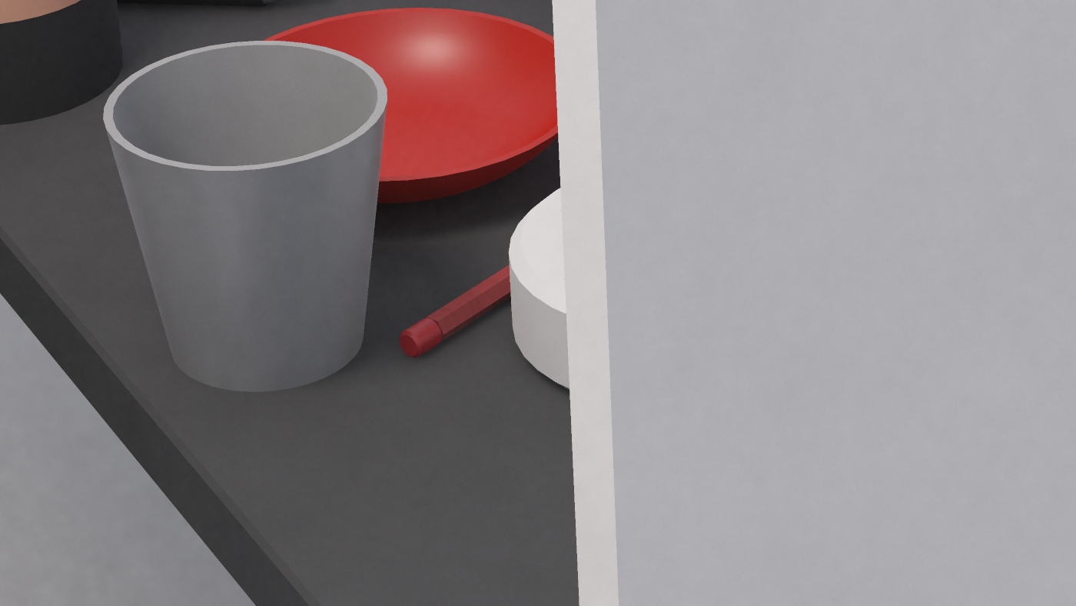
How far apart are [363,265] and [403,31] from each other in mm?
197

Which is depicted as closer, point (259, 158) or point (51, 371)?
point (259, 158)

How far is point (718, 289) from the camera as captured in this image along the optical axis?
0.826m

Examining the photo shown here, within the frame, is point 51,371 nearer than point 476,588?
No

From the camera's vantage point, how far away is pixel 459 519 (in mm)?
1122

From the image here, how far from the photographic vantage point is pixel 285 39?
53.24 inches

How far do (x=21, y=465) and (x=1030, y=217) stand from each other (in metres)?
2.085

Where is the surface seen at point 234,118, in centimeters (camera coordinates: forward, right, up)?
(121.8, -9.8, 5.9)

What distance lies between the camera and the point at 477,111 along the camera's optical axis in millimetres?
1342

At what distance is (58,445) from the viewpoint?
2901 mm

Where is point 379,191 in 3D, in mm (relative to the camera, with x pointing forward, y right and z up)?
(1261, -53, 37)

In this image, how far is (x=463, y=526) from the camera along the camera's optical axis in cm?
111.9

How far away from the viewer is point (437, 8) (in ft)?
4.683

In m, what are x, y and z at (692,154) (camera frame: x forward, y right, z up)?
(0.807, 0.033, 0.032)

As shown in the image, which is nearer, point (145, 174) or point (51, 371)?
point (145, 174)

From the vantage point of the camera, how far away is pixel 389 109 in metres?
1.347

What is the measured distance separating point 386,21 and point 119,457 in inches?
61.22

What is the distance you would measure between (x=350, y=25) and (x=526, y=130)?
0.282ft

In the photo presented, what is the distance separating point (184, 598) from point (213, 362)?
5.071 feet

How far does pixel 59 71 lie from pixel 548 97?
17.9 cm

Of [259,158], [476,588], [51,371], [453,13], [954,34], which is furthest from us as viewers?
[51,371]

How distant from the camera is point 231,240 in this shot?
3.782 feet

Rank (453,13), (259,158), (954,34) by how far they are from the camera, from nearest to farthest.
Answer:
(954,34) → (259,158) → (453,13)
